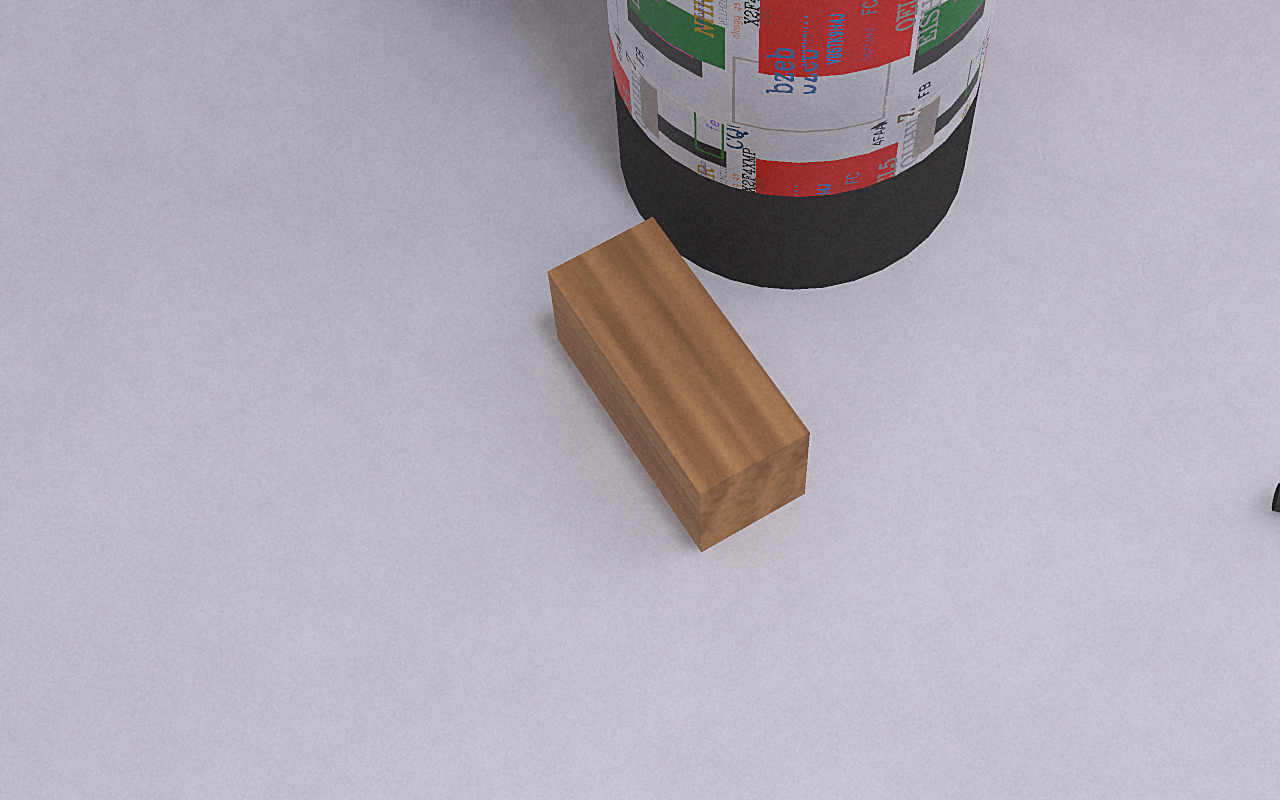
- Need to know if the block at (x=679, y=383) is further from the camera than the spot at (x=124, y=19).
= no
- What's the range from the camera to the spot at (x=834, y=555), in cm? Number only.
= 43.8
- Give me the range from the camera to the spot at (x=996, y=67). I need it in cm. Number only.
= 50.2
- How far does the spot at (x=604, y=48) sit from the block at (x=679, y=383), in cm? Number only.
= 12.4
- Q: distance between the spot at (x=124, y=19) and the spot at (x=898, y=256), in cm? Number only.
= 21.8
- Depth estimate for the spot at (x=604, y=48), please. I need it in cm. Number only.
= 51.0
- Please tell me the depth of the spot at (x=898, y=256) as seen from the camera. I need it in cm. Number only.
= 47.3
